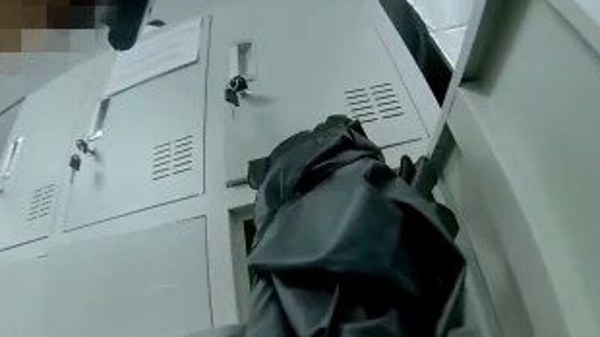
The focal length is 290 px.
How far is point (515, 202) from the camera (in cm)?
17.4
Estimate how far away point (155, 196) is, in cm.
36.1
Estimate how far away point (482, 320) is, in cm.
25.9
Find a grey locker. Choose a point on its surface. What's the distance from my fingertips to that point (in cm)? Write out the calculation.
Where the fingertips would meet: at (312, 314), depth ≈ 10.7 cm
Grey locker: at (310, 57), depth ≈ 43.5 cm
Ahead = object depth - fingertip depth = 43.5 - 10.7 = 32.8 cm
Right of the fingertips ≈ -2.4 cm
Down from the fingertips ≈ -23.9 cm
Straight-line distance = sqrt(ahead^2 + right^2 + down^2) = sqrt(32.8^2 + (-2.4)^2 + (-23.9)^2) = 40.7 cm
